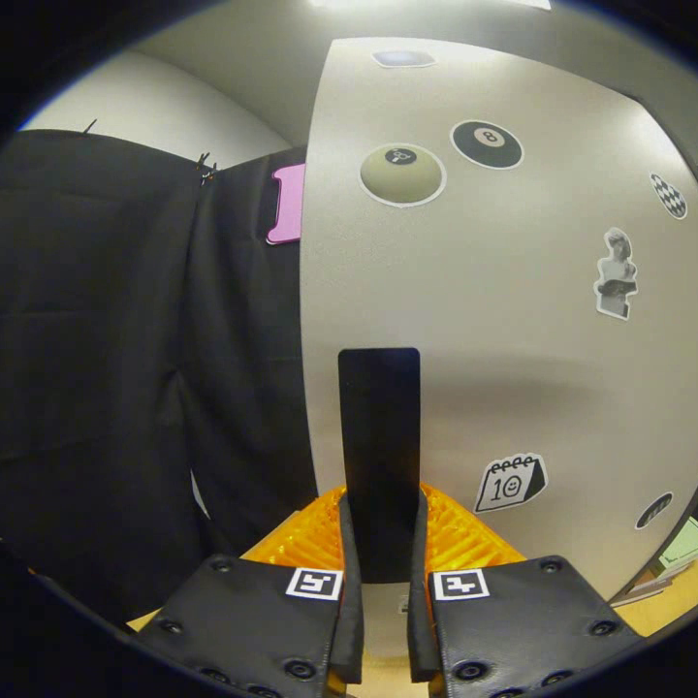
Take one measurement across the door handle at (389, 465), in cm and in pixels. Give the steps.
True size ≈ 3.0 cm
Edges: (345, 465), (419, 465)
Size in pixels = 419 - 345 = 74 px
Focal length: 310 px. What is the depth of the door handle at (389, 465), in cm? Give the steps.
Depth = focal length × true size / size in pixels = 310 × 3.0 / 74 = 12.6 cm
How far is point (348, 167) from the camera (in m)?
0.14
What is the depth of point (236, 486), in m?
0.49
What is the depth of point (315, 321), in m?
0.14
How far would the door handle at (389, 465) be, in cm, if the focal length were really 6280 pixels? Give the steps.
Depth = focal length × true size / size in pixels = 6280 × 3.0 / 74 = 254.6 cm
